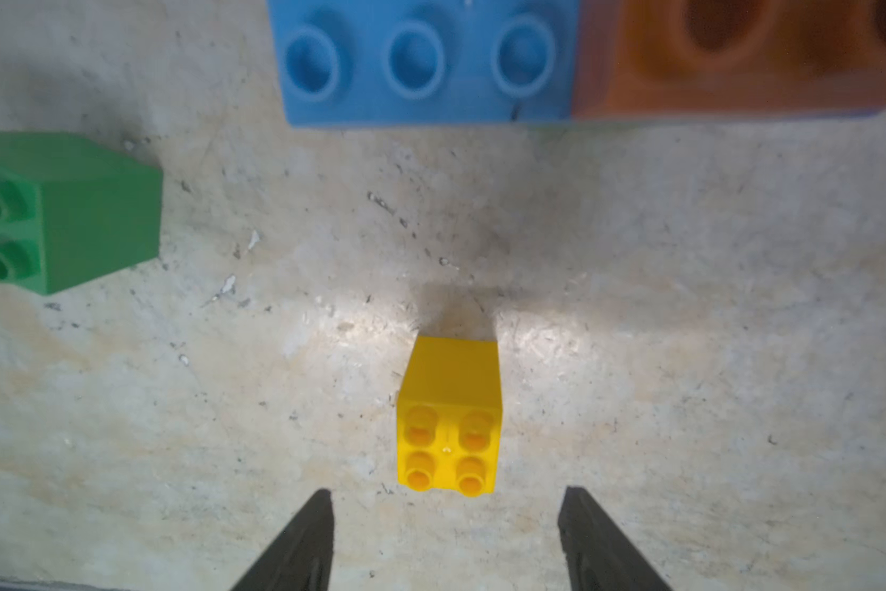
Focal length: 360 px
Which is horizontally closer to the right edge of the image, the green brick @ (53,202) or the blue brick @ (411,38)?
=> the blue brick
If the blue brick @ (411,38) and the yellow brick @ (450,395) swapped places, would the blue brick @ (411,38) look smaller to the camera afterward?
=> yes
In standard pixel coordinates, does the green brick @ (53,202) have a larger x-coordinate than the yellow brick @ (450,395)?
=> no
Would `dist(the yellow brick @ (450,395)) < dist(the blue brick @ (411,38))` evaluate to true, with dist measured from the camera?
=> no
